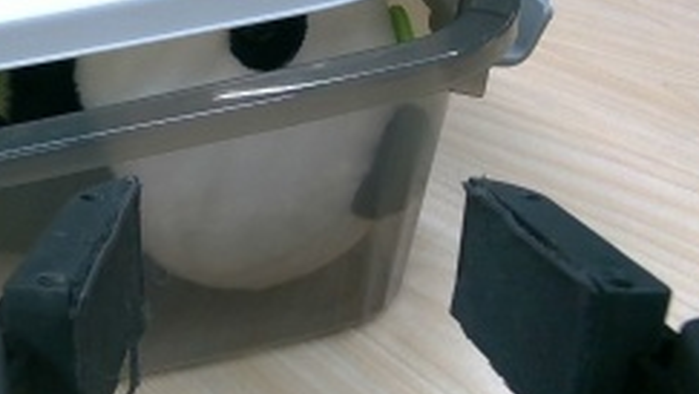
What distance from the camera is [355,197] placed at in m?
0.182

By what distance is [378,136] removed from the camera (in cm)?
16.9

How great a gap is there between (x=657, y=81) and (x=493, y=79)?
0.256 feet

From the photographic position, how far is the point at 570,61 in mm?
353

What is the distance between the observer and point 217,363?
0.227 metres

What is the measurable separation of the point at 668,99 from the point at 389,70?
0.765ft

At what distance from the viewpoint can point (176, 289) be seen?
19.1 cm

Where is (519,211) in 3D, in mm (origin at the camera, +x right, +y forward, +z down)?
(21, 84, 2)

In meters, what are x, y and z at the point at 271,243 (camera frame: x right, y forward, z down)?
(-0.023, 0.186, 0.014)

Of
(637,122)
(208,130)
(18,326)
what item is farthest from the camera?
(637,122)

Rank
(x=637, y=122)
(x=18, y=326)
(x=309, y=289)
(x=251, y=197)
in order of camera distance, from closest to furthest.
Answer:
(x=18, y=326), (x=251, y=197), (x=309, y=289), (x=637, y=122)

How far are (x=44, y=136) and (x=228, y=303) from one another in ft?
0.298

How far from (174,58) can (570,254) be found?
0.374 ft

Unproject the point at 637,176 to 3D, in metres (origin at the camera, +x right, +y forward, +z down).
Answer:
(0.122, 0.293, -0.009)

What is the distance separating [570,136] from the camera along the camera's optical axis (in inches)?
12.29

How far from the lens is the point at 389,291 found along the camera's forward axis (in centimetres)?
22.9

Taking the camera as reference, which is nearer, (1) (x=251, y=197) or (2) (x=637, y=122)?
(1) (x=251, y=197)

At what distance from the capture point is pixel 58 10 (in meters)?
0.135

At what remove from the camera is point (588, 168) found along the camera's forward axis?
297mm

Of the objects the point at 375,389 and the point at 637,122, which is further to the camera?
the point at 637,122

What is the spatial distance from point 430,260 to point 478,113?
0.097m

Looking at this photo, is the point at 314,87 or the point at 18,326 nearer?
the point at 18,326

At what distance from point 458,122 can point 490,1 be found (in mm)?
152
